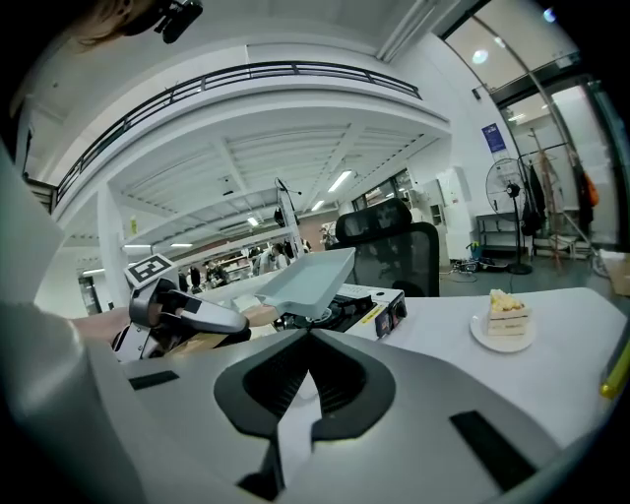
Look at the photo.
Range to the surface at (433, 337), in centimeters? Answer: 24.5 cm.
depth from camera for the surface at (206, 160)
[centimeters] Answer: 170.3 cm.
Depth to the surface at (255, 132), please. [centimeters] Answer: 153.6 cm.
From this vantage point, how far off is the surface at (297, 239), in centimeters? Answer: 127.5 cm.
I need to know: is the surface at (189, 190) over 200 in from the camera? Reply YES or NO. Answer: NO.
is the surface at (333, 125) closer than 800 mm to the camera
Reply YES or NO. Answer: NO.
